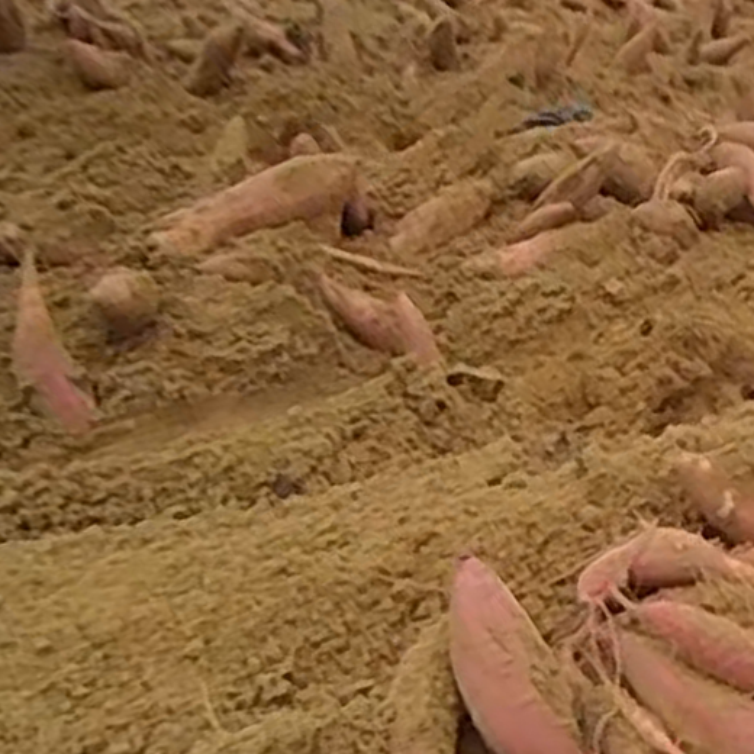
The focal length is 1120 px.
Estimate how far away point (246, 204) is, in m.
1.378
